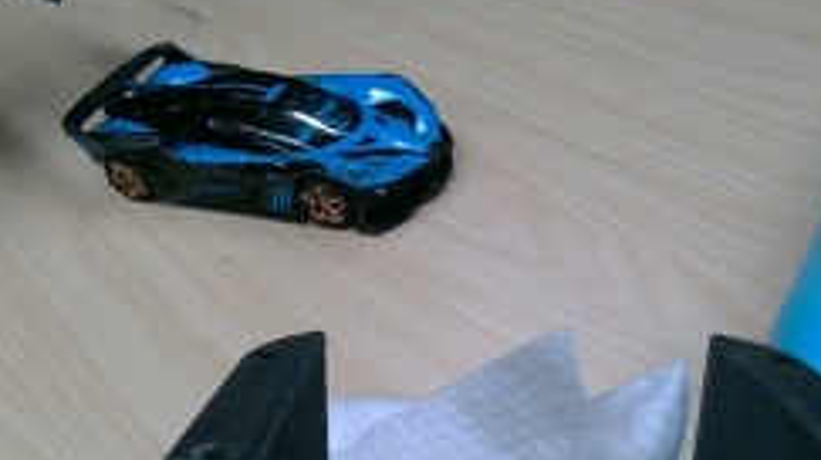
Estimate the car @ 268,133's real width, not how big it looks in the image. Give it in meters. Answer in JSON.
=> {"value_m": 0.055}
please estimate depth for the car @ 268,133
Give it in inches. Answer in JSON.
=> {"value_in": 10.6}
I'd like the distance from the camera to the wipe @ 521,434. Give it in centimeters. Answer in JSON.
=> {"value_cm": 16.7}
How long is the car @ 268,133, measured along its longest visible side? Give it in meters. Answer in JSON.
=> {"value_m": 0.155}
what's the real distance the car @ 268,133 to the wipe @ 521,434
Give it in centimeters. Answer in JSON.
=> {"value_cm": 16.1}
